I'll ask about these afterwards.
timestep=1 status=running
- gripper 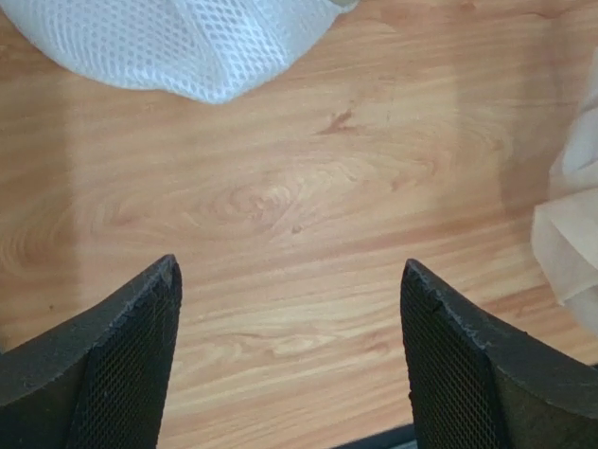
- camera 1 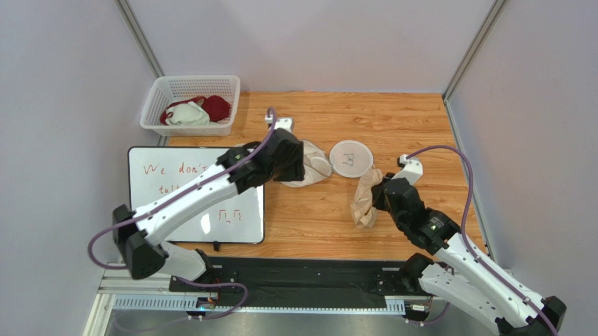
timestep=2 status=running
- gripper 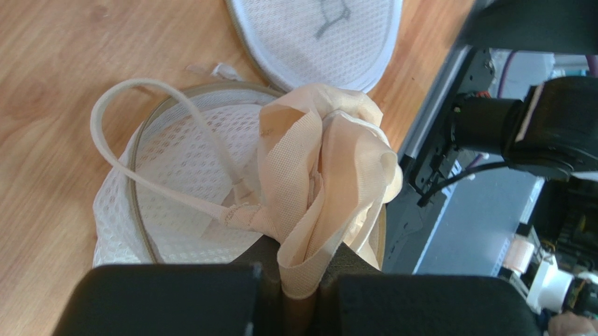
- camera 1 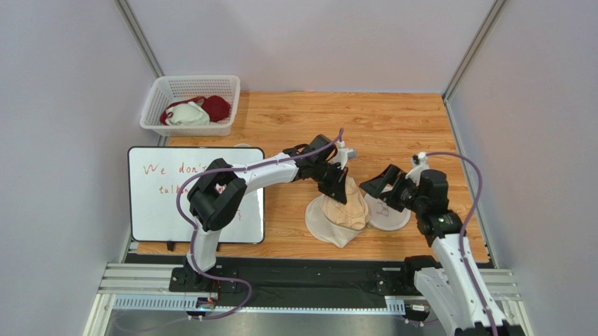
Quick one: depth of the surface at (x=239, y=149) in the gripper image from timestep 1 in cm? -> The picture puts the surface at (x=239, y=149) in the gripper image from timestep 1 at a depth of 35.4 cm.
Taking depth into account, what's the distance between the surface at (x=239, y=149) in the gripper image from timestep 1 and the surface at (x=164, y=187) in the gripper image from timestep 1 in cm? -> The 3D distance between the surface at (x=239, y=149) in the gripper image from timestep 1 and the surface at (x=164, y=187) in the gripper image from timestep 1 comes to 4.7 cm.
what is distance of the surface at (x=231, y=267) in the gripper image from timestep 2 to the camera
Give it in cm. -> In camera coordinates, the surface at (x=231, y=267) in the gripper image from timestep 2 has a depth of 3.4 cm.
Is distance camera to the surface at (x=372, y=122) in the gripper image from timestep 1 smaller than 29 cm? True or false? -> false
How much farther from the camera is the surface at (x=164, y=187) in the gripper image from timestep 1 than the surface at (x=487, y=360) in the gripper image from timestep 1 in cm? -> The front-to-back separation from the surface at (x=487, y=360) in the gripper image from timestep 1 back to the surface at (x=164, y=187) in the gripper image from timestep 1 is 25.9 cm.
